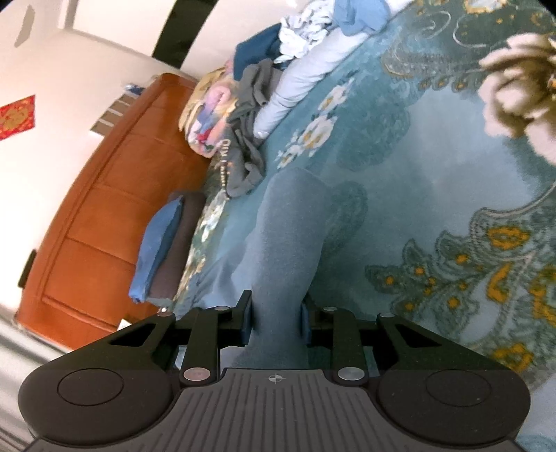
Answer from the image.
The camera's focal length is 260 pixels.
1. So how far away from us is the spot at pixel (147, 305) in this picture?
Looks like 0.910 meters.
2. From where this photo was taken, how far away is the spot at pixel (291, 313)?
About 0.119 meters from the camera.
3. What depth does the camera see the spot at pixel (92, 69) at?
1.248 meters from the camera.
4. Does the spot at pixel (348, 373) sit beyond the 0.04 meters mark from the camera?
Yes.
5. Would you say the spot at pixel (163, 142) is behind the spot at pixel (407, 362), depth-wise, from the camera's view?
Yes.
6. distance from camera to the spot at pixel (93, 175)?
It's roughly 0.976 meters from the lens.
